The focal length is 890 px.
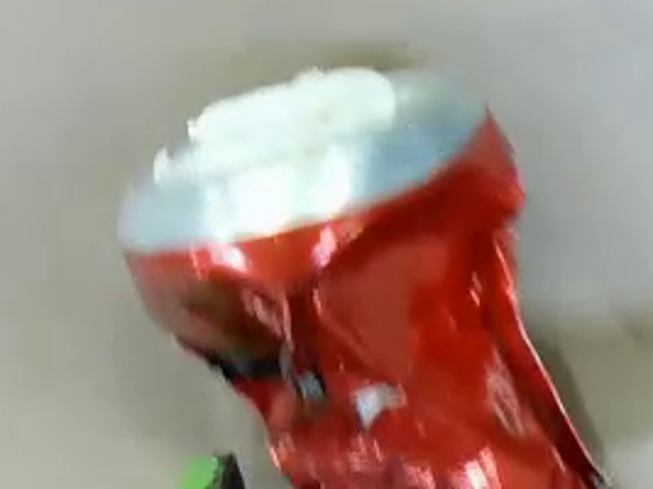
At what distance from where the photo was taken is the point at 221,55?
13.8 cm

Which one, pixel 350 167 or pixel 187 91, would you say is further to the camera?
pixel 187 91

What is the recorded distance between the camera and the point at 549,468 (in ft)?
0.388

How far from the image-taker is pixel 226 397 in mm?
156

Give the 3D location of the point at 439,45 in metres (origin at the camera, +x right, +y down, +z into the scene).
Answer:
(0.017, -0.032, 0.137)

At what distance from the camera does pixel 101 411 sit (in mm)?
157

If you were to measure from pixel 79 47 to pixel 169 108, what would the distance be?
1.8 centimetres

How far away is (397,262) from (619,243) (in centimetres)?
6.0

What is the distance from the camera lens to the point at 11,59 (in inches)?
5.44

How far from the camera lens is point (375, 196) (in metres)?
0.099

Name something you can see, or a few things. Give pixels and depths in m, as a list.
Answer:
- crushed red can (399, 399): 0.112 m

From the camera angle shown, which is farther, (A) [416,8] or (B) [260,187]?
(A) [416,8]

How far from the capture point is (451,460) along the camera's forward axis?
4.55 inches

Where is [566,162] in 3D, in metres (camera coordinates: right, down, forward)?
(0.040, -0.014, 0.143)

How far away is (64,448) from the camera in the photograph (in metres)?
0.160

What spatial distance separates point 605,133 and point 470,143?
4.7cm

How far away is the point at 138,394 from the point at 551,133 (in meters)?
0.086

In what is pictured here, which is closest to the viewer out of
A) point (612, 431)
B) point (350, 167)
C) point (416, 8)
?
point (350, 167)
